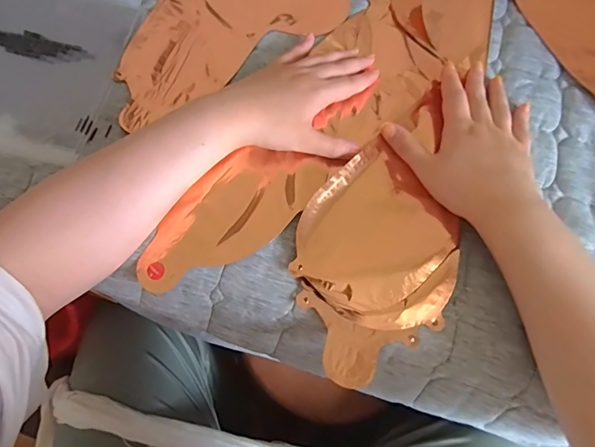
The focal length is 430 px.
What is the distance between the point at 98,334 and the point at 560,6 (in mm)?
676

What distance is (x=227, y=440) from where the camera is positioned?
1.682 ft

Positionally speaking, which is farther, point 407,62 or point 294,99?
point 407,62

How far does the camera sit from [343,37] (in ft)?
1.51

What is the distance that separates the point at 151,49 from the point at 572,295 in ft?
1.42

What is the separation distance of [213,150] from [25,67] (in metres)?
0.24

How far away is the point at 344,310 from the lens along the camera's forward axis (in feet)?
1.20

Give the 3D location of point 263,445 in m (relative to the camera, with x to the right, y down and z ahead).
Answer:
(-0.041, 0.258, 0.520)

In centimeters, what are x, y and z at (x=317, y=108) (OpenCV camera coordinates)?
(1.7, -10.8, 40.2)

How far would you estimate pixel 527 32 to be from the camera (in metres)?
0.48

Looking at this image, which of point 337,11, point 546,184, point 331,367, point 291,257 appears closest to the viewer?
point 331,367

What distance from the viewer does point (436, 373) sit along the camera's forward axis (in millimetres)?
379

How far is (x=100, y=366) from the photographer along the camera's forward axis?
1.797 feet

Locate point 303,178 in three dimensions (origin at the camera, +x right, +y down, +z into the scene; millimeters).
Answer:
(4, -44, 410)

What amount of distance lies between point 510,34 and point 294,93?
261mm

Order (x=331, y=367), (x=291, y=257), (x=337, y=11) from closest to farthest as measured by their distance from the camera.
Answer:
(x=331, y=367)
(x=291, y=257)
(x=337, y=11)

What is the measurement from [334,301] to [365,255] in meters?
0.05

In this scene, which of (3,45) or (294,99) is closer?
(294,99)

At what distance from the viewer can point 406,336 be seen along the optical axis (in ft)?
1.19

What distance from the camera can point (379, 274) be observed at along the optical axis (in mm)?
380

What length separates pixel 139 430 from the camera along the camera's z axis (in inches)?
19.21

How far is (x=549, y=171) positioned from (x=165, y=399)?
19.46 inches
